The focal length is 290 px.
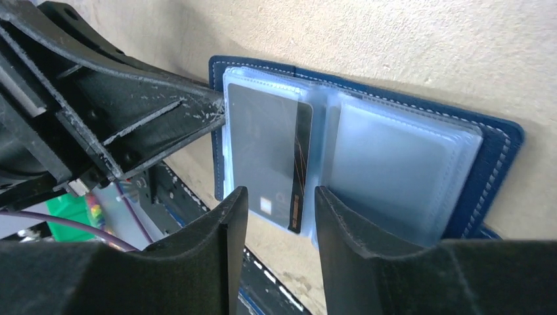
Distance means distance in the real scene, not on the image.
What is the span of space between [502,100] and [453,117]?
16mm

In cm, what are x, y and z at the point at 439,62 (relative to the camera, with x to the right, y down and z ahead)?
(5.7, -3.7, 10.4)

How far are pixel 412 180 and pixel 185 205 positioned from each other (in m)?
0.255

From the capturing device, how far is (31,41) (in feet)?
0.460

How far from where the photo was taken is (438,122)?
4.28 inches

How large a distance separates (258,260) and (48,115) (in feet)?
0.600

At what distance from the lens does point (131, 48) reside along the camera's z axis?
0.269m

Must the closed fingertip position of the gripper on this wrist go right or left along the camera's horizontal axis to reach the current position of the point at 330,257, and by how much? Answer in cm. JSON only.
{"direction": "right", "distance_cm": 1.7}

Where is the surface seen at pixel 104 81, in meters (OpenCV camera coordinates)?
(-0.099, -0.045, 0.156)

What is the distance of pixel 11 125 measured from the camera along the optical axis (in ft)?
0.462

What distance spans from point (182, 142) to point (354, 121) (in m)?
0.104

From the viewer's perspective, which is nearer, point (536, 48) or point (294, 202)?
point (536, 48)

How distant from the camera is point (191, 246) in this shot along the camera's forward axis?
0.073 m

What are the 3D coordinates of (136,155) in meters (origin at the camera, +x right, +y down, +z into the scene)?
(-0.091, -0.004, 0.176)

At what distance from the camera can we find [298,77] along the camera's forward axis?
15.0 cm

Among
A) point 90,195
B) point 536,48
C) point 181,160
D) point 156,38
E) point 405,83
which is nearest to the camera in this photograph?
point 536,48

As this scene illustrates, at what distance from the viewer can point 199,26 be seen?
0.190 metres

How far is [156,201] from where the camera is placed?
1.171 feet

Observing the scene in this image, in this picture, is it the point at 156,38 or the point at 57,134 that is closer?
the point at 57,134

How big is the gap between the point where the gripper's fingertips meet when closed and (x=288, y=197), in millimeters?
17

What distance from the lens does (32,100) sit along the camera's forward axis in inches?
5.55

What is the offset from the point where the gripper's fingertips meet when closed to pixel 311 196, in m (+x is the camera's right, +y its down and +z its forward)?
(0.017, 0.004, 0.011)

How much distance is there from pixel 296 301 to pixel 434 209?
158 millimetres

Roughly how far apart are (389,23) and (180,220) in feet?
0.995

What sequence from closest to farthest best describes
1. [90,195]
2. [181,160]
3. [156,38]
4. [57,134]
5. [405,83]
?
[405,83] → [57,134] → [156,38] → [181,160] → [90,195]

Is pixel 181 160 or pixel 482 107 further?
pixel 181 160

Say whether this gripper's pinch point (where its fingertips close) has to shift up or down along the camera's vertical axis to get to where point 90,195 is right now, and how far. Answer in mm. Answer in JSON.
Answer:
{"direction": "down", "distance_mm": 57}
